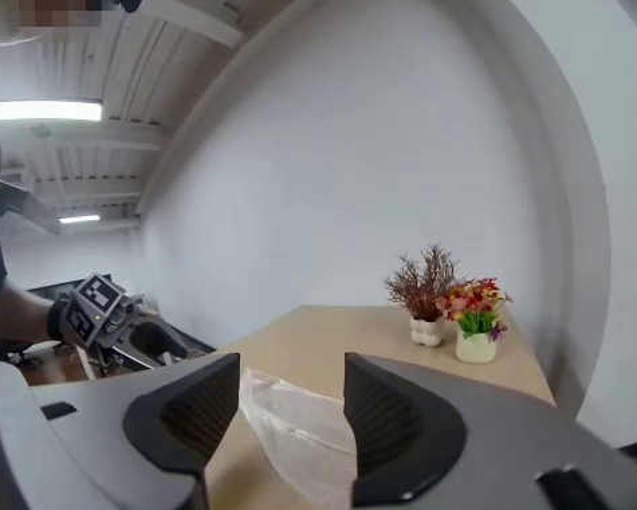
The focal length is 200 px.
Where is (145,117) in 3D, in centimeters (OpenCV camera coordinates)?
(-197.3, -162.2, 155.1)

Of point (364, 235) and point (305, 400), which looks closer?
point (305, 400)

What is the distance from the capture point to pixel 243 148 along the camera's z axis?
1.330 meters

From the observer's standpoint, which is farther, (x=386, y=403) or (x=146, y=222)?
(x=146, y=222)

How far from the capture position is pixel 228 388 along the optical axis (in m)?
0.089

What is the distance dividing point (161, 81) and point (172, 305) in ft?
9.798

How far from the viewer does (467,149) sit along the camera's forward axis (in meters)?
0.693

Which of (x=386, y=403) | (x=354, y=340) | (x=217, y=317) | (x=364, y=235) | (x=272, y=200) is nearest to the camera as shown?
(x=386, y=403)

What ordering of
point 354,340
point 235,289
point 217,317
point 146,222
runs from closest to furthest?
point 354,340 < point 235,289 < point 217,317 < point 146,222

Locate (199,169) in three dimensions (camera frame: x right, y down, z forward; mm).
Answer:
(-1168, -850, 1691)

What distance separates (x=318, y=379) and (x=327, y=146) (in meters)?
1.043

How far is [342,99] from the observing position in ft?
2.988

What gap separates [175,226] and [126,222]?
260.1cm

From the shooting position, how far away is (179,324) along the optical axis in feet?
8.444

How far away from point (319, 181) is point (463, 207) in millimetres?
701

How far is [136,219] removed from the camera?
3383mm

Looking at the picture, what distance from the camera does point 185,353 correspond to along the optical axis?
11.03 inches

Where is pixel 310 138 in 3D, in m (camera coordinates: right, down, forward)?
(-0.033, -0.656, 1.045)

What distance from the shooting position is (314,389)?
453 millimetres

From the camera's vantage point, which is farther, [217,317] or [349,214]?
[217,317]

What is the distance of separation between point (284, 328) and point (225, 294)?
3.451 feet

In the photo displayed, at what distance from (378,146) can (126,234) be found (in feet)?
17.792

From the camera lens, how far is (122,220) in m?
3.162
